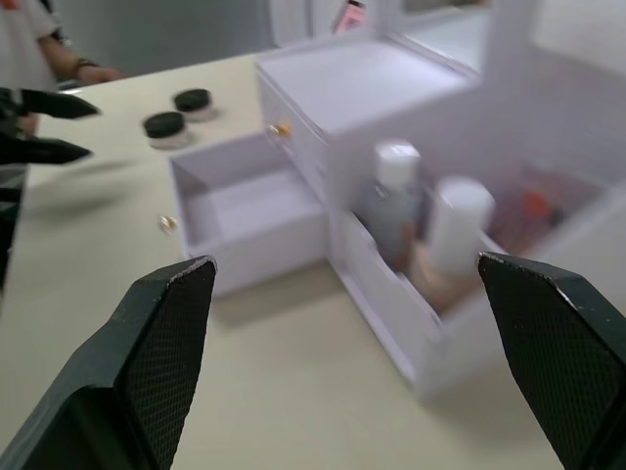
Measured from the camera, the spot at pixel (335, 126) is 240 mm away.
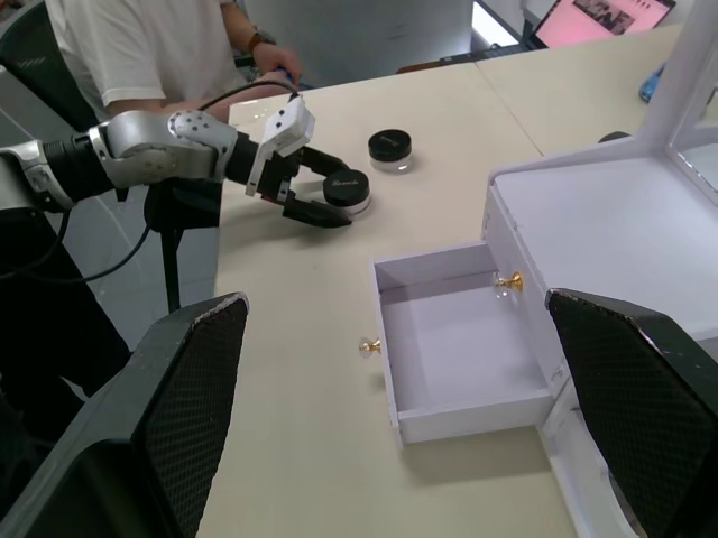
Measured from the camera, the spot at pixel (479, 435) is 339 mm away.
